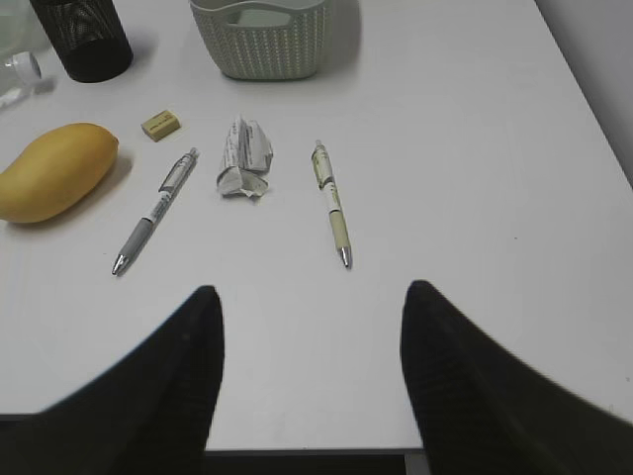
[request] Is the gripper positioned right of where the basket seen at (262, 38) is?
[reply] yes
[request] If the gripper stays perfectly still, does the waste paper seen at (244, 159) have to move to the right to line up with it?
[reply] yes
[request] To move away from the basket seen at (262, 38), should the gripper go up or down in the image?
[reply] down
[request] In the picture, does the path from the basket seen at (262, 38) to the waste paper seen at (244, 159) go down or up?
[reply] down
